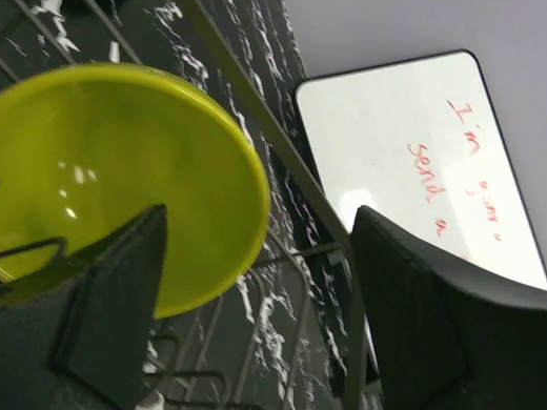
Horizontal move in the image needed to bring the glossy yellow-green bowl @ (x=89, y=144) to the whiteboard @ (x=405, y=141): right.
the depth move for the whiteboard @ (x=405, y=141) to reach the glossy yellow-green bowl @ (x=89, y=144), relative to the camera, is closer
